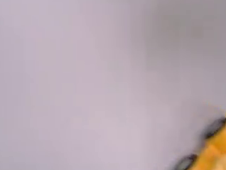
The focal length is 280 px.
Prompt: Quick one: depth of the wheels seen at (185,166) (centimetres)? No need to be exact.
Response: Roughly 24 cm.

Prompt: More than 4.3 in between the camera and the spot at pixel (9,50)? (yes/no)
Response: Yes.

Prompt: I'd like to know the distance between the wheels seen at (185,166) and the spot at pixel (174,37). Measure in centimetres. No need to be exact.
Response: Roughly 14 cm.

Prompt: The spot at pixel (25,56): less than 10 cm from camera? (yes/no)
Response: No.

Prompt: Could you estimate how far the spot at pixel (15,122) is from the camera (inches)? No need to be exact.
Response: Roughly 10 in.

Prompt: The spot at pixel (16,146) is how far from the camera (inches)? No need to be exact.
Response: Roughly 9 in.

